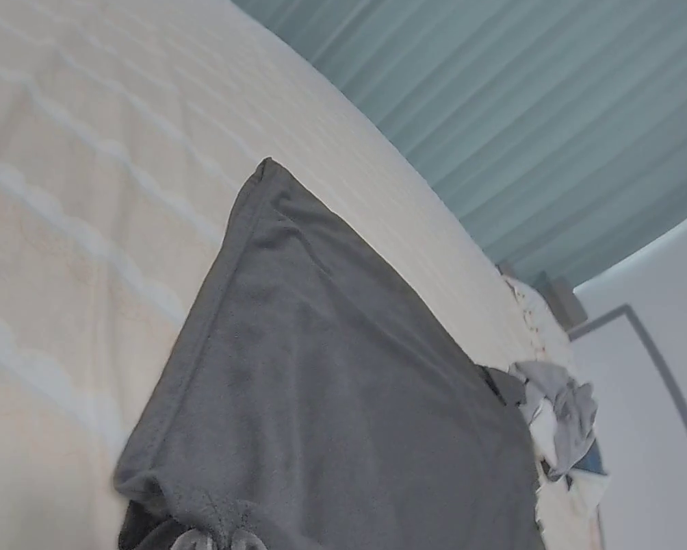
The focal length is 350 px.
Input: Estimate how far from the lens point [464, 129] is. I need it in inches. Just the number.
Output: 61.8
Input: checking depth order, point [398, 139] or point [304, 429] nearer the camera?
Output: point [304, 429]
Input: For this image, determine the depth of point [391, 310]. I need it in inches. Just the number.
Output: 13.4
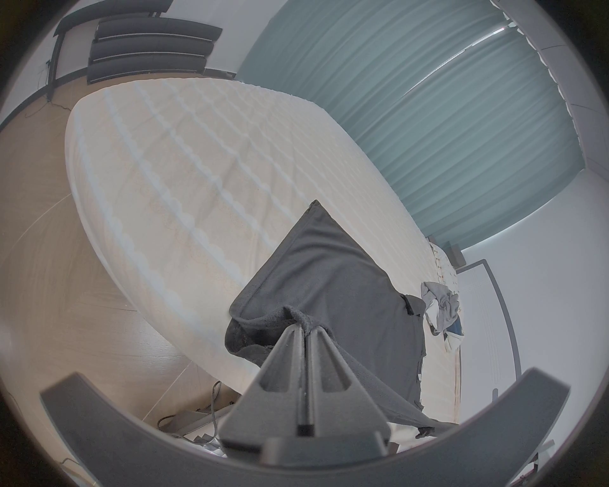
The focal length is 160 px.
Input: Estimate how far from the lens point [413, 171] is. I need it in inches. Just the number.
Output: 50.6
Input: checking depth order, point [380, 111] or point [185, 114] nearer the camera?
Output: point [185, 114]
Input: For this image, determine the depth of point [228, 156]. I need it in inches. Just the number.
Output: 10.6
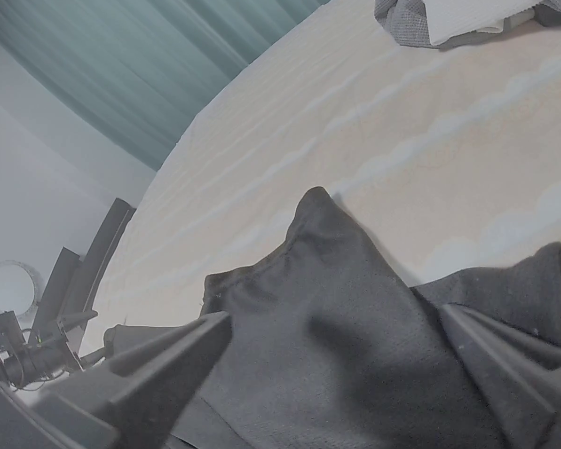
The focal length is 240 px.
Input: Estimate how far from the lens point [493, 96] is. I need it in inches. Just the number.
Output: 3.9
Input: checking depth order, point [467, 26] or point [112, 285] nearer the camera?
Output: point [467, 26]
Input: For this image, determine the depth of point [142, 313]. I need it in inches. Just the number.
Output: 14.6
